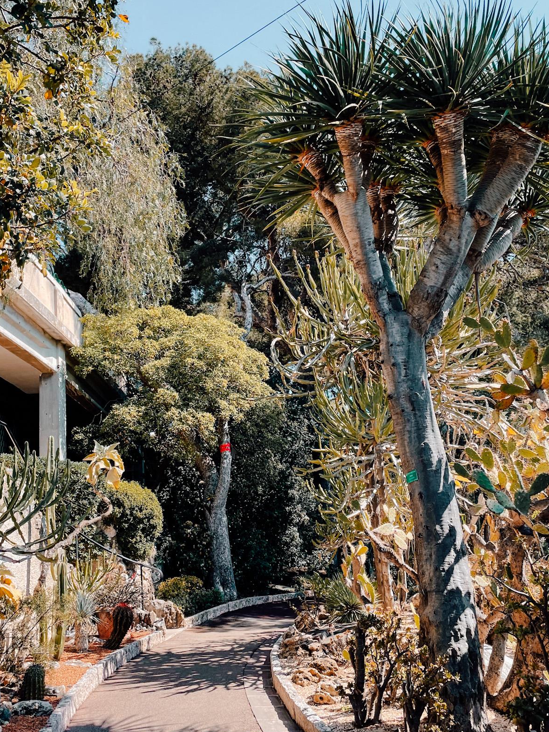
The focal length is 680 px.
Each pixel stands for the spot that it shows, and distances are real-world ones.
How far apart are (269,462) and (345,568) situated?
10265 mm

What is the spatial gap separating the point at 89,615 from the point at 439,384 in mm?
6642

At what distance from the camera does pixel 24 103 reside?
5.41 metres

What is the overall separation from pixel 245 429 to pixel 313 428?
14.1 ft

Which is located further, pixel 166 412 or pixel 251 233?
pixel 251 233

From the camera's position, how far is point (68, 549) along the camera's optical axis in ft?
42.2

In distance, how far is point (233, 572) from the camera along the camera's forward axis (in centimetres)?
1967

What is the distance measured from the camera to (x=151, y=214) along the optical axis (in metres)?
15.1

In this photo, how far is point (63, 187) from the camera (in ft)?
20.2

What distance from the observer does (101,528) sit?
14.2 meters

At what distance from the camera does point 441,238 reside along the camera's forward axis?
6363 mm

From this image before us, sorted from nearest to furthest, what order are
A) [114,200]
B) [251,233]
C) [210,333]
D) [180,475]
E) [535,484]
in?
[535,484], [114,200], [210,333], [180,475], [251,233]

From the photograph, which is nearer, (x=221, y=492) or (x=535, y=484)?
(x=535, y=484)

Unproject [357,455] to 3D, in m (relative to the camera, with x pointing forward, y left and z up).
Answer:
(9.05, -1.09, -1.18)

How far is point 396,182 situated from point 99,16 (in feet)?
10.9

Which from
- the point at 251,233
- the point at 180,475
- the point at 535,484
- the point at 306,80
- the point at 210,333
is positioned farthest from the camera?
the point at 251,233

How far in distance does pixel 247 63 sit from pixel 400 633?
2243 centimetres

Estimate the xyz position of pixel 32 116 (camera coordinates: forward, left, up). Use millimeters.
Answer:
(5681, 2024, 2089)

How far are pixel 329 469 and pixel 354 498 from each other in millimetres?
751

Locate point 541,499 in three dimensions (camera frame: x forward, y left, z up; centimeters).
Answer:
(490, -187, -94)

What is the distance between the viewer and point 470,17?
247 inches

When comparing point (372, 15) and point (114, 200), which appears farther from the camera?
point (114, 200)

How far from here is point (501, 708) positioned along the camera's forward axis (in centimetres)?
591
